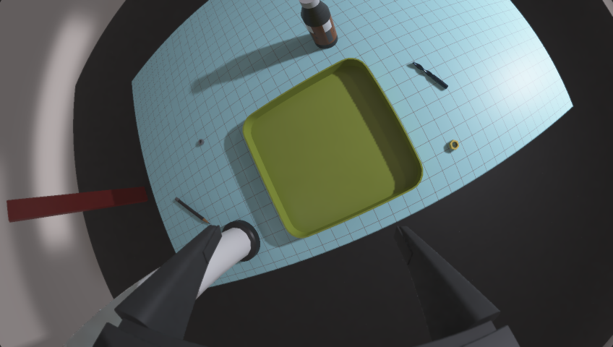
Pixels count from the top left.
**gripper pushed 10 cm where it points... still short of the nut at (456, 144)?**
Yes.

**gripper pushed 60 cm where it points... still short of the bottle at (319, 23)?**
No.

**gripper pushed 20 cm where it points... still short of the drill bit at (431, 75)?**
Yes.

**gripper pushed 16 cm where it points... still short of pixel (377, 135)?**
Yes.

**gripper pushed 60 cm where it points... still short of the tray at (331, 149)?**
No.

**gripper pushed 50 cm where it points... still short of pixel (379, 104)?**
No.

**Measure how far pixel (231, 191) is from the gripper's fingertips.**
37.1 cm.

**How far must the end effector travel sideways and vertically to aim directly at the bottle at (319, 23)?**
Right: 1.7 cm, then up: 18.4 cm.

